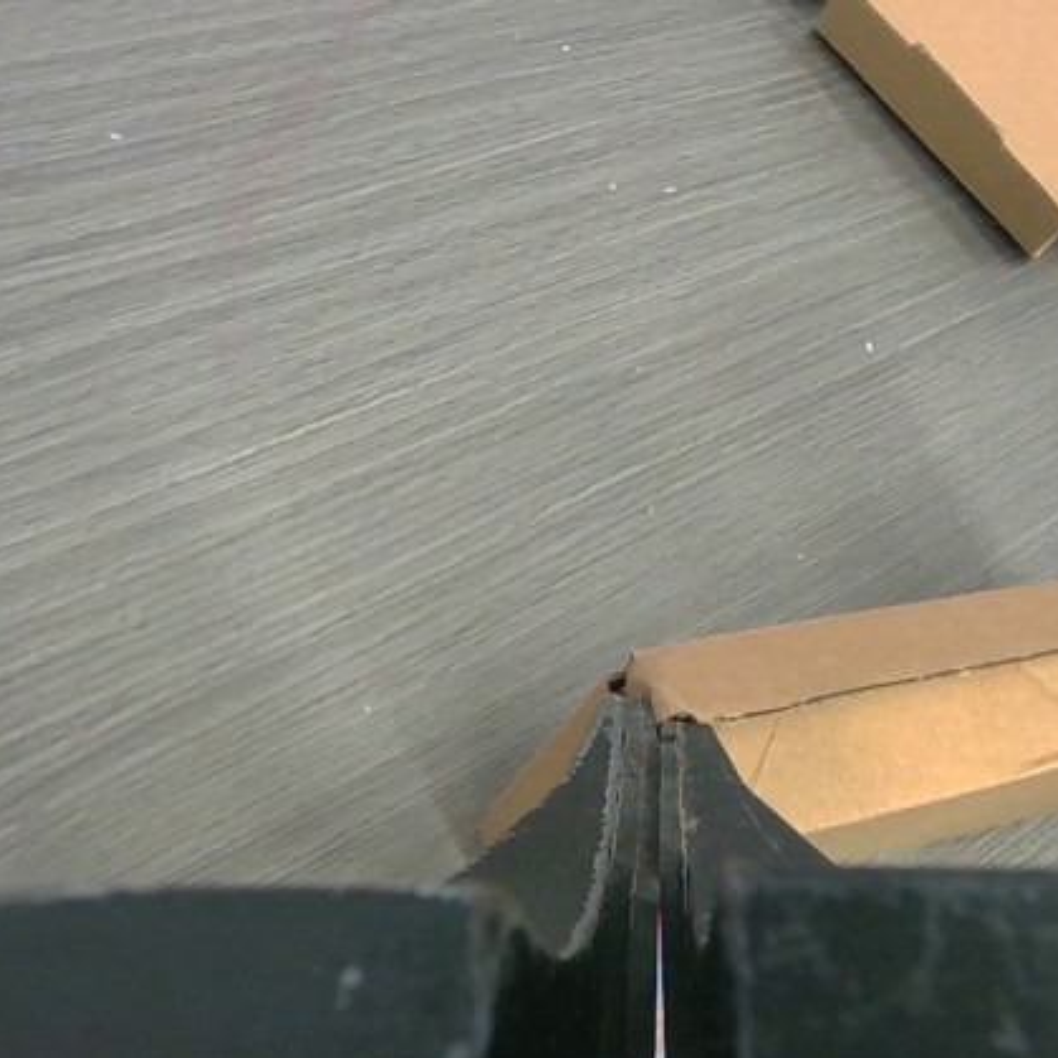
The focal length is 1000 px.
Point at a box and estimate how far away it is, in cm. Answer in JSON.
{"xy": [905, 725], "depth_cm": 17.0}
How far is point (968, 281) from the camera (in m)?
0.39
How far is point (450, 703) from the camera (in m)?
0.28
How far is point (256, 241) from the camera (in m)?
0.29
